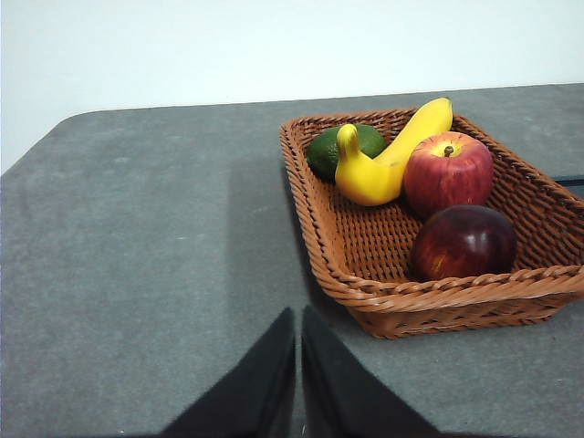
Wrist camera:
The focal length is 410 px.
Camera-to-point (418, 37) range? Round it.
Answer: Estimated at 0.68 m.
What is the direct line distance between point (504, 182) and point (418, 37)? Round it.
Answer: Looks like 0.43 m.
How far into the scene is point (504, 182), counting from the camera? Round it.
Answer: It's about 0.35 m away.
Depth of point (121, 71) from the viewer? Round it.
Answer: 0.65 m.
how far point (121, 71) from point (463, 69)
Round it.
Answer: They're about 0.56 m apart.
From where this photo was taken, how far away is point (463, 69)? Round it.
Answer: Roughly 0.72 m.
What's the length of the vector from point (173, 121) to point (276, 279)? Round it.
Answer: Looks like 0.40 m.
